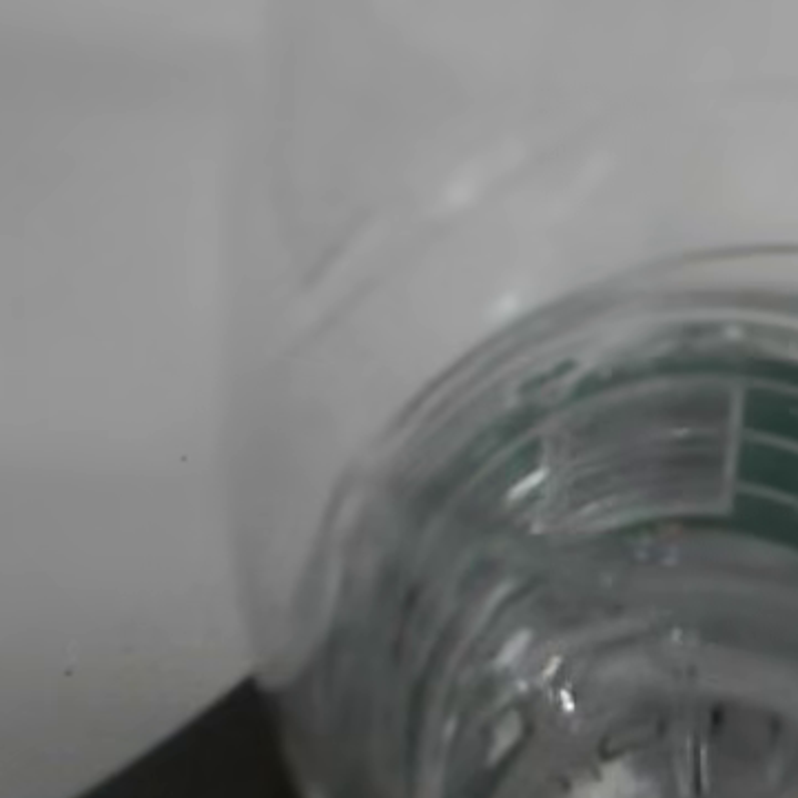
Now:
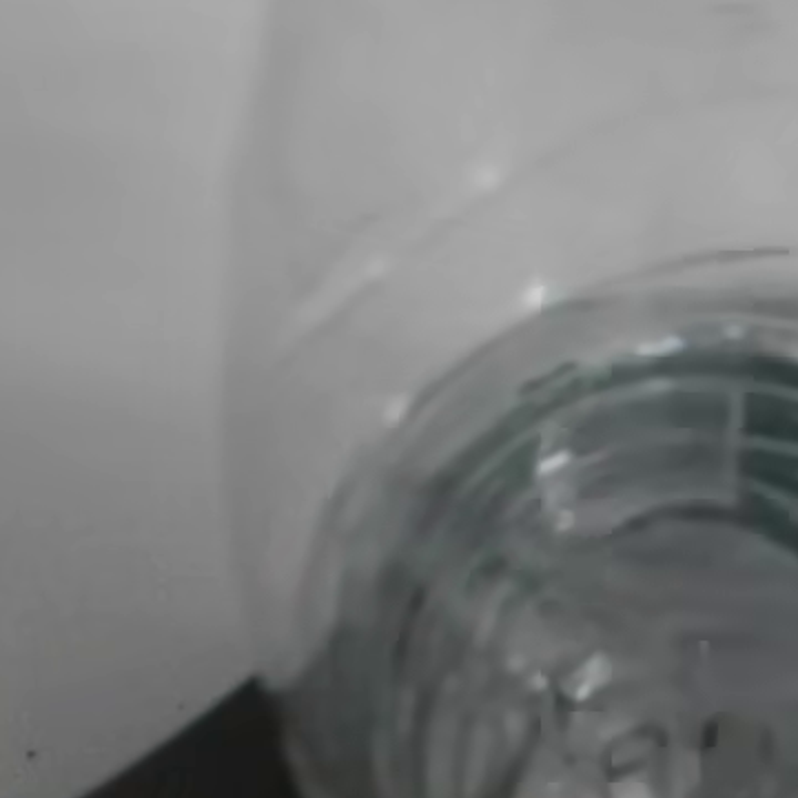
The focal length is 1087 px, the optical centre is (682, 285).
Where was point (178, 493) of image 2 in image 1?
out of view
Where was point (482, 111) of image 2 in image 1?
[194, 113]
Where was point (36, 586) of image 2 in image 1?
out of view
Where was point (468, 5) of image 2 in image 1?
[169, 2]
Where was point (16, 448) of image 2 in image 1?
out of view
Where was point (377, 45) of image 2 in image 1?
[70, 57]
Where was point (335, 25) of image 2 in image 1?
[20, 42]
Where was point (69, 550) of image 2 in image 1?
out of view
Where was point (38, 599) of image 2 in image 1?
out of view
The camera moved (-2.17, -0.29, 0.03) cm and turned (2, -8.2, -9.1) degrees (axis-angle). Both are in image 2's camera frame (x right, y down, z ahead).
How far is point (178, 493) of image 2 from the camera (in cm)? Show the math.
Same point in image 1: out of view, so can't triangulate
Depth ≈ 19.3 cm
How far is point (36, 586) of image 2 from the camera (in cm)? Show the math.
Same point in image 1: out of view, so can't triangulate
Depth ≈ 17.7 cm
